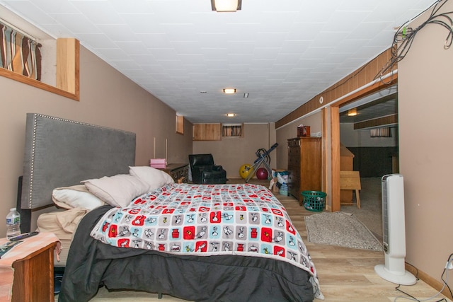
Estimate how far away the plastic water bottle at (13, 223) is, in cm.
140.0
